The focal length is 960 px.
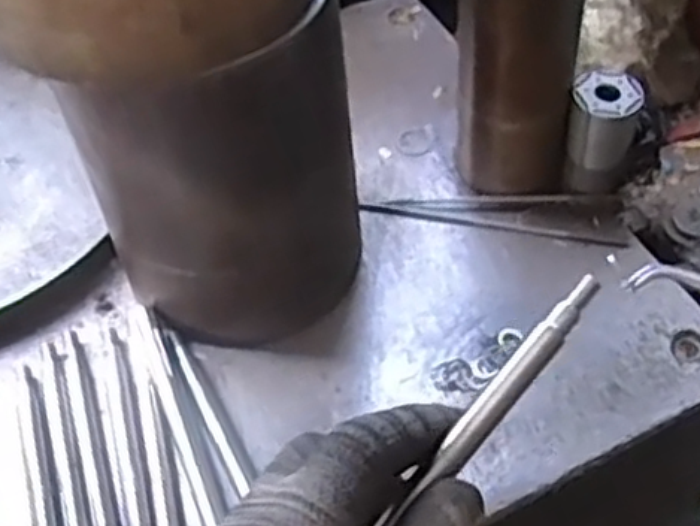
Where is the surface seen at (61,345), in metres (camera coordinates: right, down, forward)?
(-0.150, 0.043, 0.514)

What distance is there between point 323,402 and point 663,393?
0.560 ft

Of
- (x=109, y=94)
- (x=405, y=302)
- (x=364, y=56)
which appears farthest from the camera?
(x=364, y=56)

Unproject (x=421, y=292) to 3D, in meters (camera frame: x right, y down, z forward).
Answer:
(0.039, 0.016, 0.527)

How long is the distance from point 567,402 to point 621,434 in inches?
1.21

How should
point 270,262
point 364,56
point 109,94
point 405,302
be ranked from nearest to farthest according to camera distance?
point 109,94, point 270,262, point 405,302, point 364,56

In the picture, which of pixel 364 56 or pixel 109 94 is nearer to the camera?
pixel 109 94

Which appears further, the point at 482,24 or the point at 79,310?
the point at 79,310

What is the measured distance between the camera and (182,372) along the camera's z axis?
492mm

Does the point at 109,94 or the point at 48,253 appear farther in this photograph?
the point at 48,253

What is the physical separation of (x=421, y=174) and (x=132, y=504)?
9.98 inches

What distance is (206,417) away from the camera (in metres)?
0.479

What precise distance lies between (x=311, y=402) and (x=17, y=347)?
16.2 centimetres

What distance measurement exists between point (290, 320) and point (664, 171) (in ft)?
1.111

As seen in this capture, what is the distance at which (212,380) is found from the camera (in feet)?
1.636

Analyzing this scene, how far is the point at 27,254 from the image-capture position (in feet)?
1.766

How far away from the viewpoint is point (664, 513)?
681 millimetres

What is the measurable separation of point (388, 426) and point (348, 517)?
1.34 inches

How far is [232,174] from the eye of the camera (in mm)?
416

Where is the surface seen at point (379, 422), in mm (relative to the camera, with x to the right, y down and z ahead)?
(10, 51, 311)

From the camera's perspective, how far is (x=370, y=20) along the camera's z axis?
2.240ft

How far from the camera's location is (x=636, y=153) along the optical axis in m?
0.531

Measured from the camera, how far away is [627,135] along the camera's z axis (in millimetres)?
519
